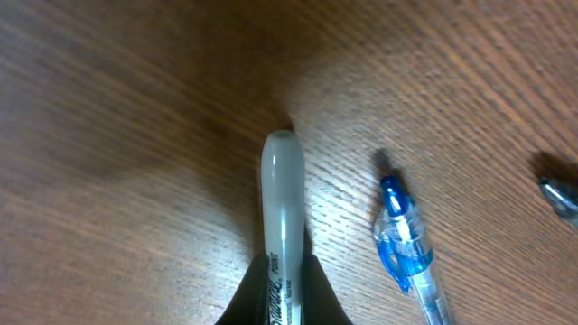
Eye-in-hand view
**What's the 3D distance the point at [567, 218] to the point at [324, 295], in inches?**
3.4 in.

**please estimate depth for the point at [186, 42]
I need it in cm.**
6.2 cm.

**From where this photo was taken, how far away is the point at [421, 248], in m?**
0.088 m.

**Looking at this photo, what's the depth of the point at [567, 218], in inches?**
3.6 in.

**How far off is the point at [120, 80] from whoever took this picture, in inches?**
2.5 in.

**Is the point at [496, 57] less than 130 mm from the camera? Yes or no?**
Yes.

